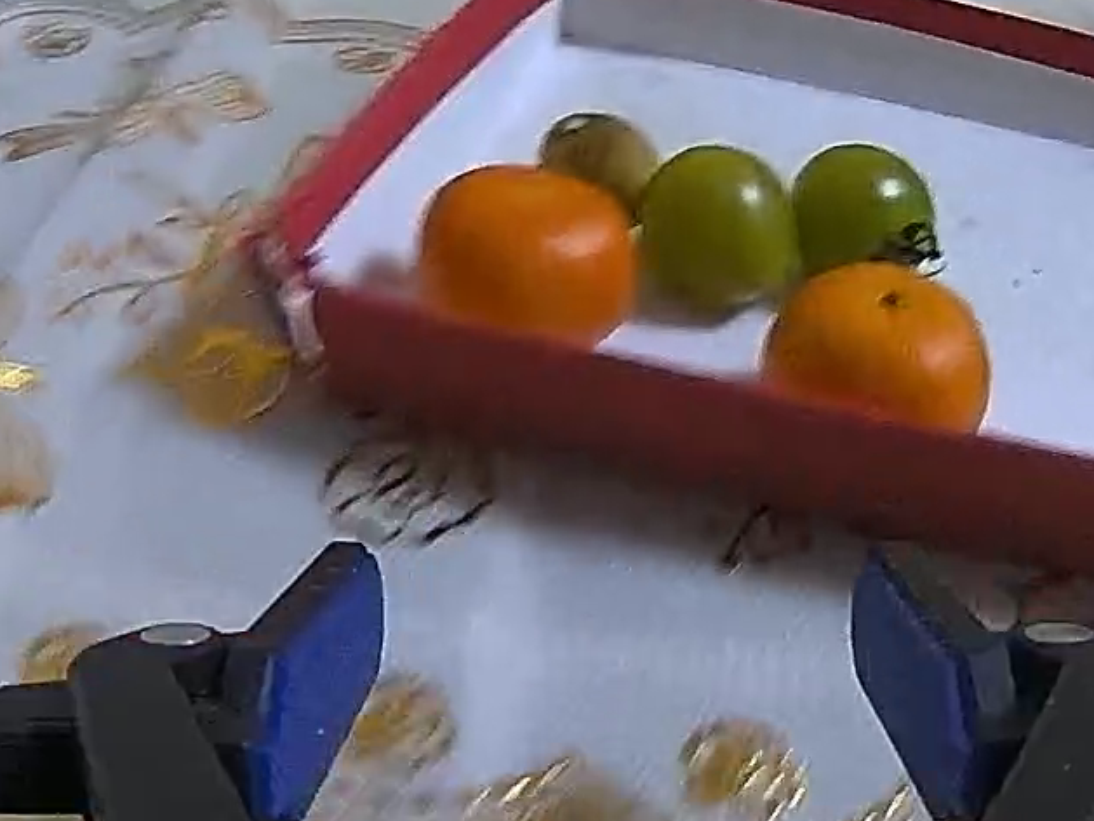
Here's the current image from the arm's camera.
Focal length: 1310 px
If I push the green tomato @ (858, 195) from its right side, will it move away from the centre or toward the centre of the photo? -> Toward the centre.
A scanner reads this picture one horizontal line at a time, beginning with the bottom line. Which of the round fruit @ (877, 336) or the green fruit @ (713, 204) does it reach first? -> The round fruit.
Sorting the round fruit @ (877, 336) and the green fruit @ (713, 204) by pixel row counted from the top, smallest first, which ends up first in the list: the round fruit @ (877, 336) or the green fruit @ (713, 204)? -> The green fruit.
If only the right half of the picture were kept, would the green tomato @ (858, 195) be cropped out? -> No.
